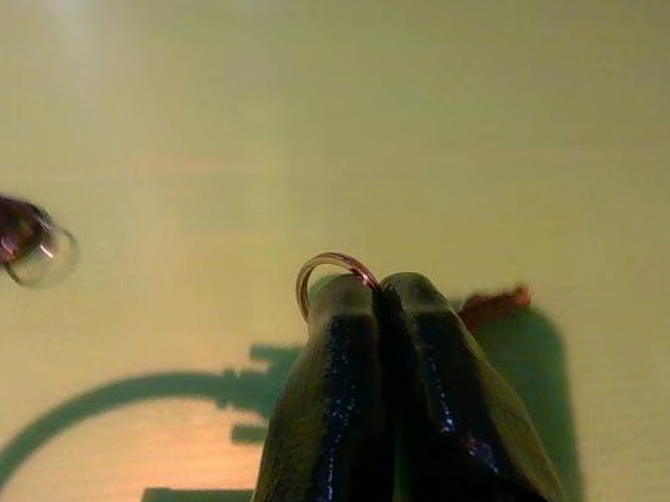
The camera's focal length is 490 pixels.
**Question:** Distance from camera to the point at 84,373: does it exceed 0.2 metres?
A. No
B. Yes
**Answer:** A.

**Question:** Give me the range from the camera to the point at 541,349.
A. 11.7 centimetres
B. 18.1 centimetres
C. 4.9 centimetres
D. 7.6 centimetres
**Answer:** A.

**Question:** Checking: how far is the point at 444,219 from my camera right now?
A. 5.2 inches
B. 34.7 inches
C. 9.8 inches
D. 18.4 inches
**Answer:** A.

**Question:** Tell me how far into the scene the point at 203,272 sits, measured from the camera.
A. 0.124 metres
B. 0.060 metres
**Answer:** A.

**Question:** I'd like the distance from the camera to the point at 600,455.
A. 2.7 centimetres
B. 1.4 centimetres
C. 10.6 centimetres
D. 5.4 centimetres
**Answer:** C.

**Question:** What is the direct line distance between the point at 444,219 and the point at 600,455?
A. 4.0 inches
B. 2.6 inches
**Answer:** B.

